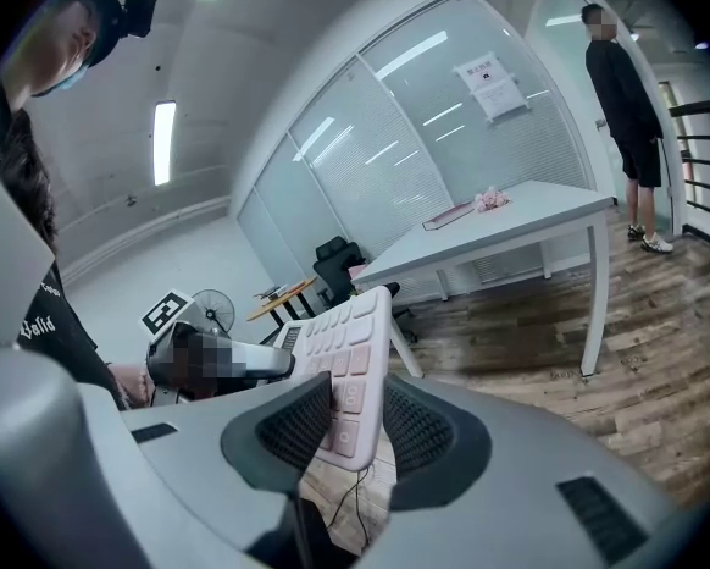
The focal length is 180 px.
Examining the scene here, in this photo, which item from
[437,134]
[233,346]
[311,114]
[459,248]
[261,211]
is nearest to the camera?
[233,346]

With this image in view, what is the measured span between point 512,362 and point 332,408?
1.157 meters

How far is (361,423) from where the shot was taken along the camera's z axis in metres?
0.091

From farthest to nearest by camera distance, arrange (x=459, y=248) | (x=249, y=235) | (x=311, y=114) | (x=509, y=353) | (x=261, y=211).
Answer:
(x=249, y=235), (x=261, y=211), (x=311, y=114), (x=509, y=353), (x=459, y=248)

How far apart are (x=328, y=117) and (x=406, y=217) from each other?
1.271 meters

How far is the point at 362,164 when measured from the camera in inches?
60.11

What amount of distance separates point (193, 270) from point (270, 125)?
8.606 ft

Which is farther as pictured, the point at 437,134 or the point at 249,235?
the point at 249,235

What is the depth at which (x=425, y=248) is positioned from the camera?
2.439ft

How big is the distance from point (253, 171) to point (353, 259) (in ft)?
7.016

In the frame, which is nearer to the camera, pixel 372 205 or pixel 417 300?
pixel 372 205

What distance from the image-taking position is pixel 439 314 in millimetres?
1555

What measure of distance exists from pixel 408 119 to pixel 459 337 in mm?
1726

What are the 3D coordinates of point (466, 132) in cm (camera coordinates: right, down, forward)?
(82.4, -112.1, 100.1)

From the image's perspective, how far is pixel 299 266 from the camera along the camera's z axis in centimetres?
274.7

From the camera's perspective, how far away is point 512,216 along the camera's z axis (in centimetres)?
50.9

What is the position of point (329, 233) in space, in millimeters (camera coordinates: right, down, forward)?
(-298, -602, 2134)

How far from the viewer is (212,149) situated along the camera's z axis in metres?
2.215

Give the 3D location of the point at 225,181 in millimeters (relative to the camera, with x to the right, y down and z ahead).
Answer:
(-2427, -1919, 2752)

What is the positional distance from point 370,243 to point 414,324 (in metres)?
0.934

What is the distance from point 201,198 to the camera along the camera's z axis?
270.4 centimetres

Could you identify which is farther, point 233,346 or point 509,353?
point 509,353

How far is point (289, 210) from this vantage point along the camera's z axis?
229.5 cm
